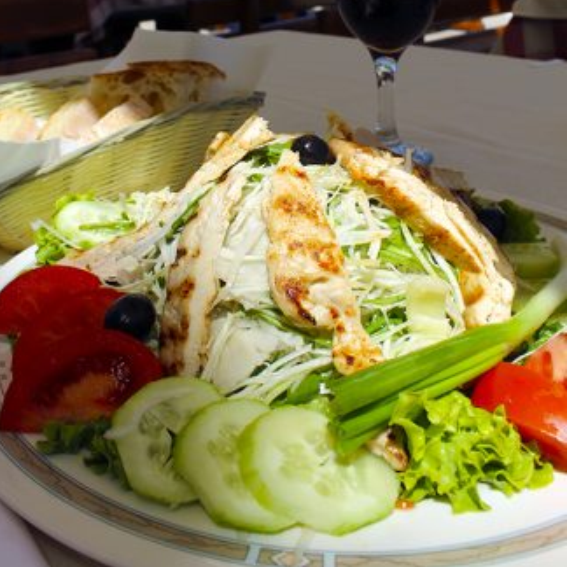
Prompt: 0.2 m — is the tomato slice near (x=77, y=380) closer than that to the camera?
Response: no

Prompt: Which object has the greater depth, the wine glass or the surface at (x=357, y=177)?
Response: the wine glass

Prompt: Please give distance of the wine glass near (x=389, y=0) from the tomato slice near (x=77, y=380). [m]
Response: about 0.325 m

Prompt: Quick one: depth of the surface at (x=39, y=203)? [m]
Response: about 0.661 m

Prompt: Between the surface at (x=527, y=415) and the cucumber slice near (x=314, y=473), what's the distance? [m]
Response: about 0.084 m

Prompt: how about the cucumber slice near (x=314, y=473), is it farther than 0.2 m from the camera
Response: yes

